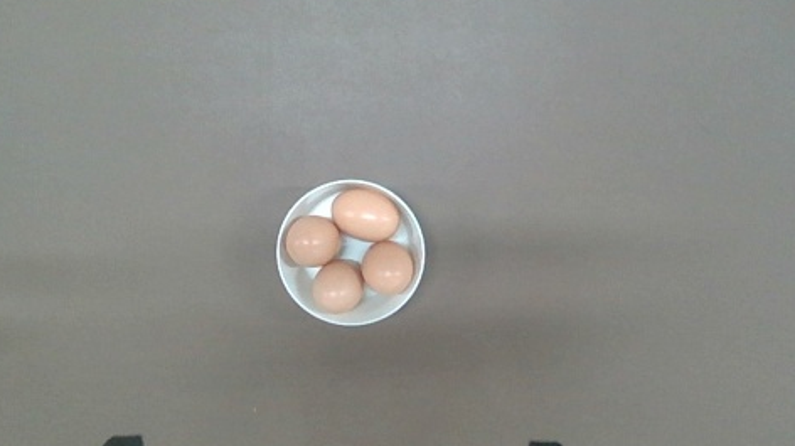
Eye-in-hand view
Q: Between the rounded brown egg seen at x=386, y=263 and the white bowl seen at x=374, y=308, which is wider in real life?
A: the white bowl
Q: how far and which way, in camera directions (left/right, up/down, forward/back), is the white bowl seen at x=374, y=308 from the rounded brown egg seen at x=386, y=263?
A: left: 1.0 centimetres, down: 3.8 centimetres, forward: 1.3 centimetres
